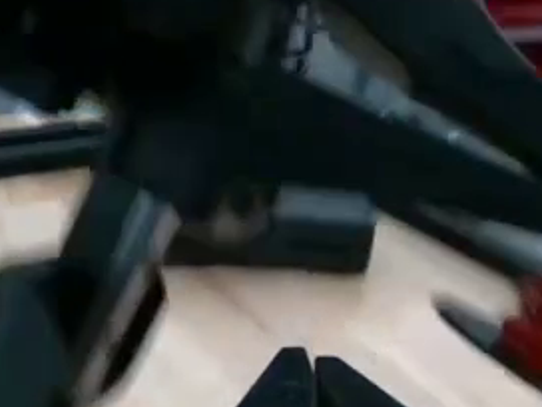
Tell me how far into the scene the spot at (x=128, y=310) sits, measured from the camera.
Around 13 cm.
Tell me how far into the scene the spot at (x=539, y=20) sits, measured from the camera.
Around 313 cm.
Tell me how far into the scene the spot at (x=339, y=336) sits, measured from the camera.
Around 37 cm.
